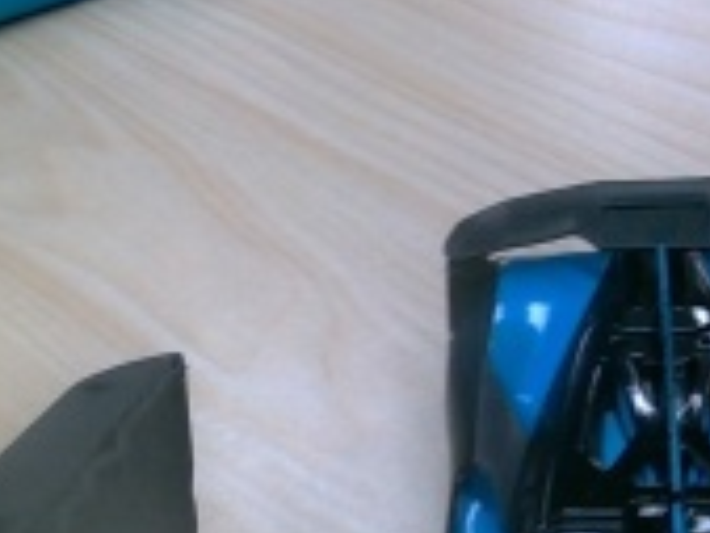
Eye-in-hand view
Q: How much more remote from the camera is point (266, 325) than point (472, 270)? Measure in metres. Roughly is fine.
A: 0.06 metres
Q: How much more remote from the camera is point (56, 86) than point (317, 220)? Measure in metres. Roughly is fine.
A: 0.06 metres
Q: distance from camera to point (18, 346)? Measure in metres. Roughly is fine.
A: 0.20 metres
